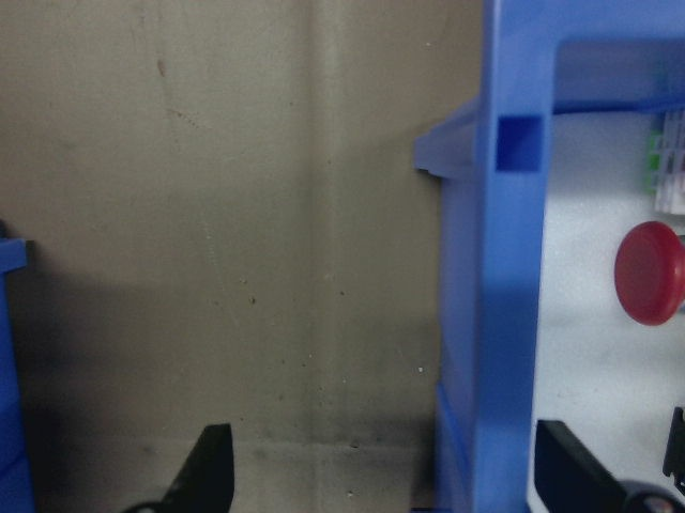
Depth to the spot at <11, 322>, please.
About 24.6 cm.
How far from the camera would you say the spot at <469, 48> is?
About 21.3 cm.
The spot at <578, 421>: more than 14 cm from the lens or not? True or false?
True.
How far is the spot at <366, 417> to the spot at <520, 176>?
About 18.3 cm.
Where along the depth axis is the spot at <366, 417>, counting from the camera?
About 24.8 cm.
